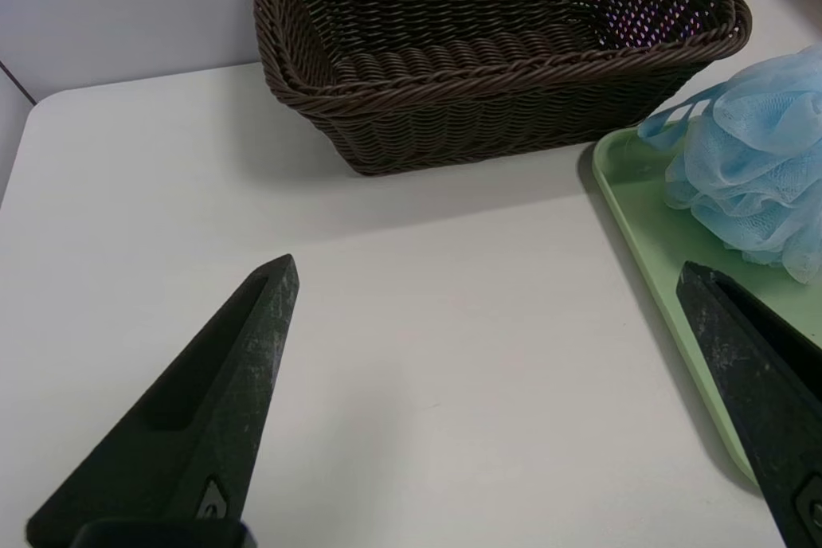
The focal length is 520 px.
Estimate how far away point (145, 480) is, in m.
0.064
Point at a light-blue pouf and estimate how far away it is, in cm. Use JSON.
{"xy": [806, 151], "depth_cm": 25.9}
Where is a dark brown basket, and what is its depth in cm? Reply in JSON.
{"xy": [495, 80], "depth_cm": 28.3}
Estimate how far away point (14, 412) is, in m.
0.293
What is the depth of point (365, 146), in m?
0.335
